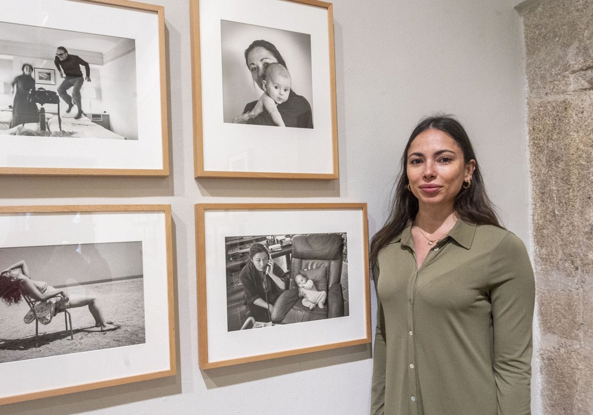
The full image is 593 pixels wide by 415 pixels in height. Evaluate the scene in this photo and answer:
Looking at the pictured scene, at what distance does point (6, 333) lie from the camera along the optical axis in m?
0.88

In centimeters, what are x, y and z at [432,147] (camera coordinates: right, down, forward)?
(35, -15, 110)

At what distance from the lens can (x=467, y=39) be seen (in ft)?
4.72

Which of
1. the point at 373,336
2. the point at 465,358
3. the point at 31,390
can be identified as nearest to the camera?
the point at 31,390

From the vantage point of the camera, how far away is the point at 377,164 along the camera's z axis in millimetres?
1295

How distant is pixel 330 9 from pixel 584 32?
0.80 metres

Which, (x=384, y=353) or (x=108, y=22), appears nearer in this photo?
(x=108, y=22)

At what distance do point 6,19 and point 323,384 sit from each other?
115 centimetres

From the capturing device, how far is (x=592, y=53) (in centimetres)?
131

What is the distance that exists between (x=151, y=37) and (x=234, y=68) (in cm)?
21

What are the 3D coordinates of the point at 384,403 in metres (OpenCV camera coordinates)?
(0.24, 0.54, 1.19)

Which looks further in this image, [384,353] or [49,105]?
[384,353]

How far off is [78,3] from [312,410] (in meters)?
1.16

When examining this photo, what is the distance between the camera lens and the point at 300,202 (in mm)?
1180

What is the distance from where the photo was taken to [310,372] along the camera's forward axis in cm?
119

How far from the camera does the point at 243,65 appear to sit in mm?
1107

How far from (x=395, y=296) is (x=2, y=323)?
2.92 feet

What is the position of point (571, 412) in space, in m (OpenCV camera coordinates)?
(0.88, 0.65, 1.38)

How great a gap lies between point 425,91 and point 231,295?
0.87m

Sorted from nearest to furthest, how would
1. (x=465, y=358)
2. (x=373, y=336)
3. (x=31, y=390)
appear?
(x=31, y=390), (x=465, y=358), (x=373, y=336)

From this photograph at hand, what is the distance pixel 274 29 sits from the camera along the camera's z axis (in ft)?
3.77

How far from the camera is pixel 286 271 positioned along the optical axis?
115 cm

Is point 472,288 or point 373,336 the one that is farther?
point 373,336
